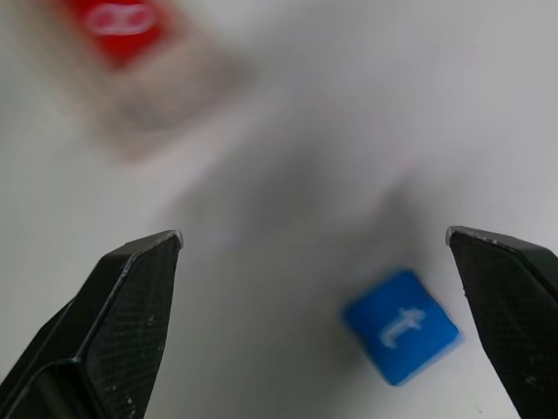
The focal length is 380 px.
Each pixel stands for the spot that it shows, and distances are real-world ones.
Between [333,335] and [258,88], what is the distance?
4.15 inches

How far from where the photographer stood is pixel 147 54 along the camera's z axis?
0.166 metres

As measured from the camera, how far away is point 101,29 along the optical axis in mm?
166

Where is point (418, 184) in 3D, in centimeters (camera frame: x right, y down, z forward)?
(5.7, -1.0, 15.6)

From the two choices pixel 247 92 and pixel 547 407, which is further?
pixel 247 92

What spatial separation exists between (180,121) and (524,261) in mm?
135

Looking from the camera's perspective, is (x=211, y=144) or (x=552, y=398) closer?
(x=552, y=398)

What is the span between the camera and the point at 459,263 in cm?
9.9

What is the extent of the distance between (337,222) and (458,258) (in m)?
0.058

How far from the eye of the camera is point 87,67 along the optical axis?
164 mm

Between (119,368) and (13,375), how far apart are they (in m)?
0.015

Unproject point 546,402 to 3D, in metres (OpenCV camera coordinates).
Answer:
(0.046, 0.033, 0.065)

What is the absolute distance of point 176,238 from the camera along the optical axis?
10.0 centimetres

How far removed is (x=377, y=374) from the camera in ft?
0.432

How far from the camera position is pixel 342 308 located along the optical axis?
14.1cm

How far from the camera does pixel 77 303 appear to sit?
0.211ft

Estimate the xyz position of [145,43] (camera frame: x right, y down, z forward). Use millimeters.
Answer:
(-58, -72, 167)

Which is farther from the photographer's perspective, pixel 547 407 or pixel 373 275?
pixel 373 275

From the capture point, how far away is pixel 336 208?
0.154 metres

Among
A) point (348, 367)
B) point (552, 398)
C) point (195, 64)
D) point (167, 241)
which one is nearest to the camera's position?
point (552, 398)

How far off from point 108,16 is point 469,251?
0.170 meters

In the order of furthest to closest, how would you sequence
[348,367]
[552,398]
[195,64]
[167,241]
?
[195,64]
[348,367]
[167,241]
[552,398]

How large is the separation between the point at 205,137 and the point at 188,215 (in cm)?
3.4
